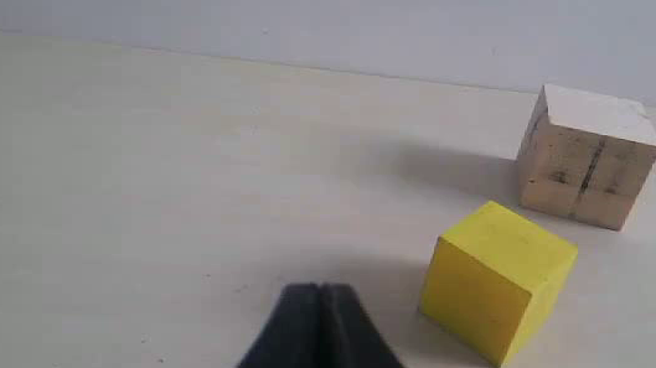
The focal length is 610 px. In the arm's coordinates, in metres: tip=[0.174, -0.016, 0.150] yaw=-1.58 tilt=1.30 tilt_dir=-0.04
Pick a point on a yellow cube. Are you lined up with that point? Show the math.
Yellow cube: at (496, 281)
Where the gripper would land if lowered vertically: below the picture
Offset right in the picture: about 0.113 m
Offset up in the picture: about 0.153 m
Picture right, in the arm's axes = (cos(yaw), sin(yaw)) = (cos(-1.58), sin(-1.58)) = (-0.009, -1.000)
Picture up, in the arm's axes = (-sin(yaw), cos(yaw)) = (1.000, -0.009)
Move = offset right * picture right + offset up * picture up = 0.113 * (-0.009, -1.000) + 0.153 * (1.000, -0.009) = (0.152, -0.114) m
New position = tip + move = (0.174, -0.016) + (0.152, -0.114) = (0.326, -0.130) m
Length of the move = sqrt(0.152^2 + (-0.114)^2) = 0.190 m
Lined up (within 0.02 m)? 0.190 >= 0.02, so no
